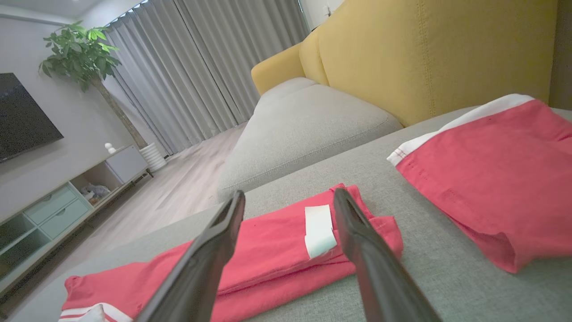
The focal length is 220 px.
Input: Determine whether the garment at (277, 251) is positioned at a distance of less than 2 feet from the camera.
Output: yes
Input: Which one is deeper in the image, the cushion at (310, 131) or pixel (81, 171)?
Output: pixel (81, 171)
Input: What distance separates pixel (492, 98) from the camera? Measure in feet. Just the number.
Output: 1.5
Input: distance camera pixel (208, 16)
Measure in feet. Just the number.
Output: 9.8
Input: Which is farther out, pixel (493, 119) or pixel (288, 28)?
Output: pixel (288, 28)
Input: If I drew a straight line from the garment at (277, 251) to the cushion at (310, 131), how long would it be? Measure in feet. Just the number.
Output: 1.6
Input: Can you see whether pixel (52, 217) or pixel (107, 222) is farther from the camera?
Output: pixel (107, 222)
